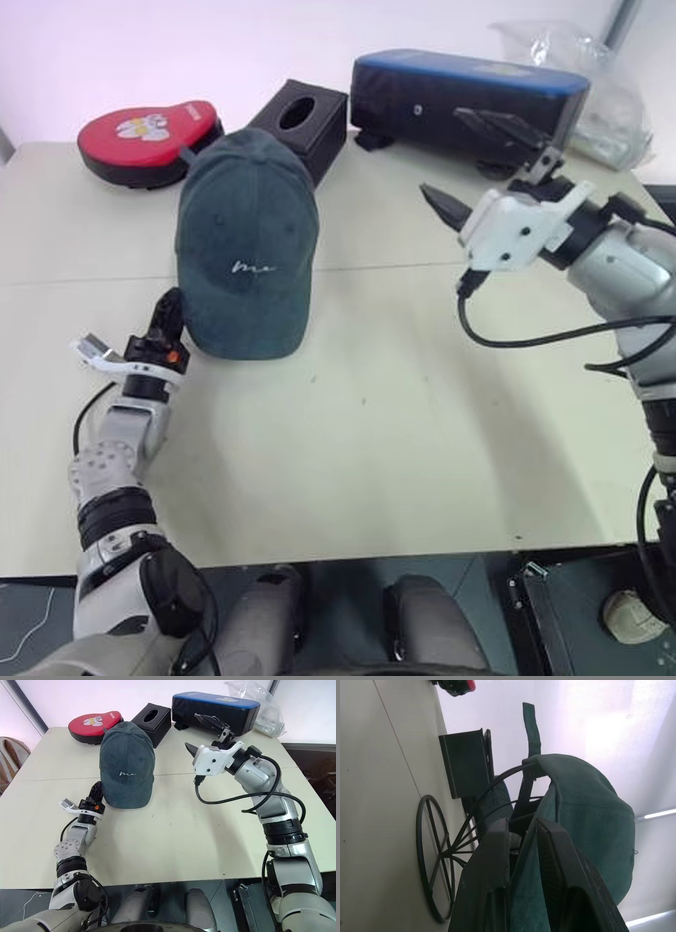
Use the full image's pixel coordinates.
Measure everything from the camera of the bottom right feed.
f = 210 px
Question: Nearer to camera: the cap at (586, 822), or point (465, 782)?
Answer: cap at (586, 822)

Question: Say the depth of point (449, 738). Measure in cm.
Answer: 38.5

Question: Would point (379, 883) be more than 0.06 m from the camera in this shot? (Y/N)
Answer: Y

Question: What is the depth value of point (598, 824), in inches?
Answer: 5.5

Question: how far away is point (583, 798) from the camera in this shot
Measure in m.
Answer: 0.134

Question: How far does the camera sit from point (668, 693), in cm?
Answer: 73.1

